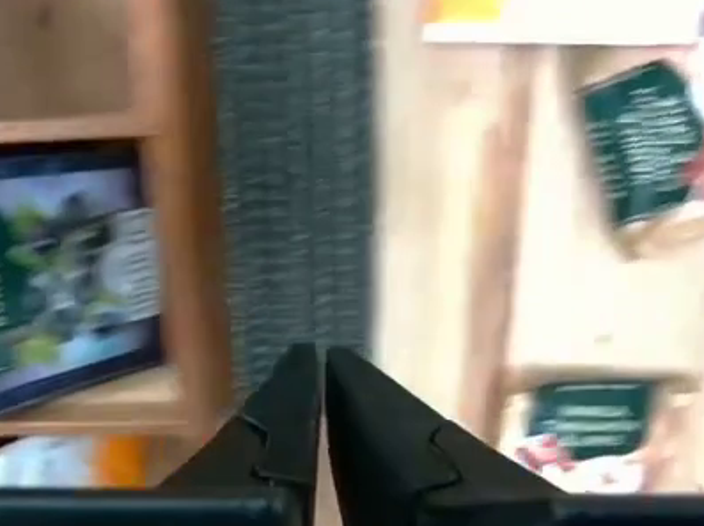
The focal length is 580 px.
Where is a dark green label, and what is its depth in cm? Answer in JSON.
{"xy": [646, 126], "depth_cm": 16.2}
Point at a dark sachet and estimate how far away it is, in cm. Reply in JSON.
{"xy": [11, 234], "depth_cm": 13.6}
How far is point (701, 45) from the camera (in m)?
0.154
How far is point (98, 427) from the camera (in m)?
0.150
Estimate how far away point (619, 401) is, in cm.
19.2
